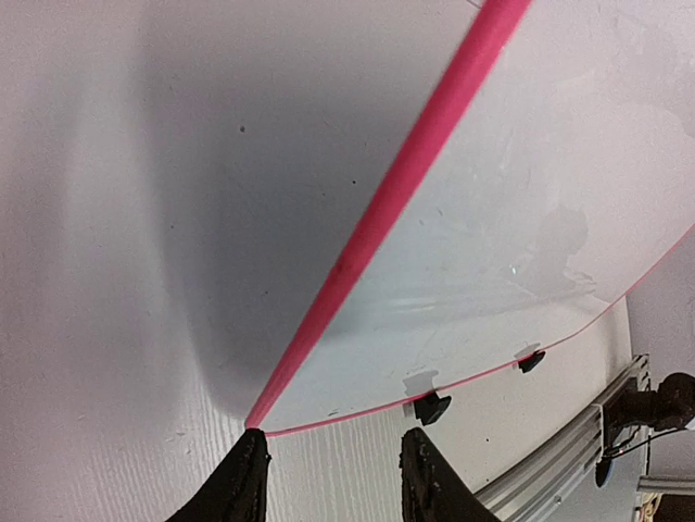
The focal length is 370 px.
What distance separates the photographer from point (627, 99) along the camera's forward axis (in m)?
0.078

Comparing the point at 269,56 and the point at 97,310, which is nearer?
the point at 97,310

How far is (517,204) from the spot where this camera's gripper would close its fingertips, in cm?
8.4

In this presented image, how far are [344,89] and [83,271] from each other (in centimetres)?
26.1

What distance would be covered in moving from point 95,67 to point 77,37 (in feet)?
0.126

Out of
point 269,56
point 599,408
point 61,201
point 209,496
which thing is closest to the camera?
point 209,496

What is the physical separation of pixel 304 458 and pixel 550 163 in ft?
0.746

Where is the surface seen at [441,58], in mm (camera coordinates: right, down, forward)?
(133, -253, 420)

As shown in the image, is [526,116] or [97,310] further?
[97,310]

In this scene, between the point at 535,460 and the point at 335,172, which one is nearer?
the point at 335,172

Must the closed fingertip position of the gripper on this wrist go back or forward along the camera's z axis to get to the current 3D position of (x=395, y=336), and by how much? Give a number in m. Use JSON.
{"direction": "forward", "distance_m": 0.047}

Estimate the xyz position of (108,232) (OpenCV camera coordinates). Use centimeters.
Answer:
(-13.9, -1.3, 19.4)

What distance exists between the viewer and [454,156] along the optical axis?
0.072 meters

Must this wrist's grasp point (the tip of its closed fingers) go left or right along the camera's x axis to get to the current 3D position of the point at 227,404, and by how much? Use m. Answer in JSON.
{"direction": "left", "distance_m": 0.069}

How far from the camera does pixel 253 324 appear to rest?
229 millimetres

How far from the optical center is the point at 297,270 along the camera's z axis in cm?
25.3

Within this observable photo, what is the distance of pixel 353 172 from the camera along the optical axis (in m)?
0.298

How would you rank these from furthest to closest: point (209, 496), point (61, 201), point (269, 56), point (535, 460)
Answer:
point (535, 460)
point (269, 56)
point (61, 201)
point (209, 496)

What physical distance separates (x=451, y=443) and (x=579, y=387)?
28.8 centimetres

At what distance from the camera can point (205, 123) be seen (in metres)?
0.242

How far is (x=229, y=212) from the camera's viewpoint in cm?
23.7

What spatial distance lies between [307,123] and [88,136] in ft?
0.551

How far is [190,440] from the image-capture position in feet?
0.628

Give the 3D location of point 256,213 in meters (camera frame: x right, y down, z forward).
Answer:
(-0.055, -0.028, 0.247)

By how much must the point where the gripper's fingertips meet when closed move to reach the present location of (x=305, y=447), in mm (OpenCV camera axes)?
(-22, 79, 133)

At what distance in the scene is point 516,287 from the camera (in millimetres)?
157

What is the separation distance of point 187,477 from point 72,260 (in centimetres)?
14.7
